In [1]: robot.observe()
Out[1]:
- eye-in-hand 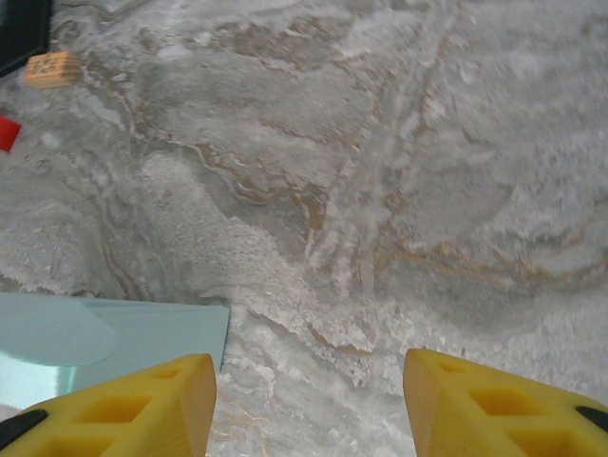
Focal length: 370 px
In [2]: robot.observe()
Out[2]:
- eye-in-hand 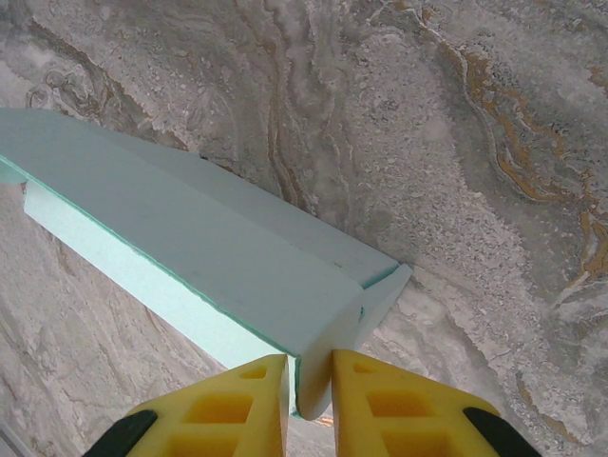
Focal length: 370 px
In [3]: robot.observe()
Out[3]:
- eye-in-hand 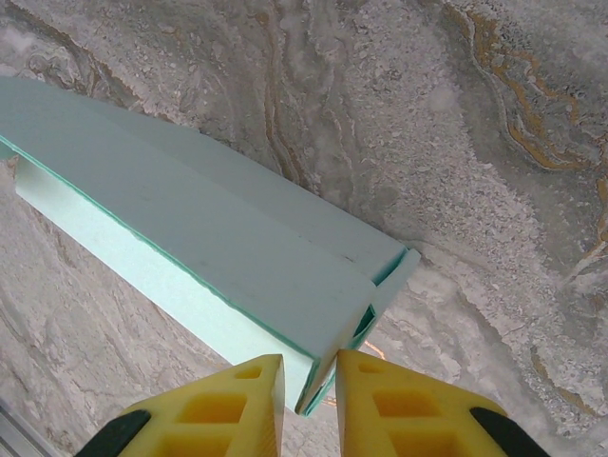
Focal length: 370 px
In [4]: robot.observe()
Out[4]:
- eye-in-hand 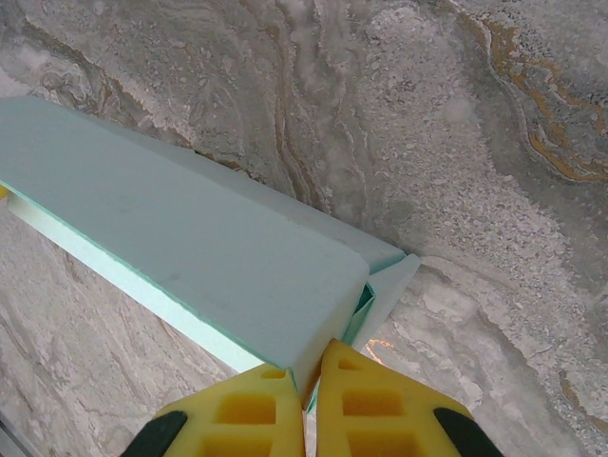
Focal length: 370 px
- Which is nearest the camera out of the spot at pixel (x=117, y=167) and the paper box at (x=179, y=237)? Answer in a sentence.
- In the depth comparison of the spot at pixel (x=117, y=167) and the paper box at (x=179, y=237), the closer one is the paper box at (x=179, y=237).
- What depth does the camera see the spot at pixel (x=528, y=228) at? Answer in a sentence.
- The spot at pixel (x=528, y=228) sits 16.6 cm from the camera.
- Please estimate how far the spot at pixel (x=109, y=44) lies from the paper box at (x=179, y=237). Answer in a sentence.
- Measured in 3D, the distance from the spot at pixel (x=109, y=44) to the paper box at (x=179, y=237) is 23.2 cm.
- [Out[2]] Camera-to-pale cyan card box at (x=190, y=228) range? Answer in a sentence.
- The picture puts the pale cyan card box at (x=190, y=228) at a depth of 10.9 cm.
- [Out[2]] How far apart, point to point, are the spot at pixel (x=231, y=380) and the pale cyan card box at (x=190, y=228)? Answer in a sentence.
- In the real scene, the spot at pixel (x=231, y=380) and the pale cyan card box at (x=190, y=228) are separated by 4.9 cm, point to point.
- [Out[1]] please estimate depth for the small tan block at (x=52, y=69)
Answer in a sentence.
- The small tan block at (x=52, y=69) sits 35.7 cm from the camera.
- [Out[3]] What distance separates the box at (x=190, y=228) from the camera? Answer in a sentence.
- The box at (x=190, y=228) lies at roughly 11.3 cm from the camera.
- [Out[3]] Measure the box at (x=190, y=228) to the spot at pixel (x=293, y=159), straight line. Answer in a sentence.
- Going straight from the box at (x=190, y=228) to the spot at pixel (x=293, y=159) covers 11.3 cm.
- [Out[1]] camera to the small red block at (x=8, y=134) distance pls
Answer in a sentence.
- The depth at the small red block at (x=8, y=134) is 37.9 cm.
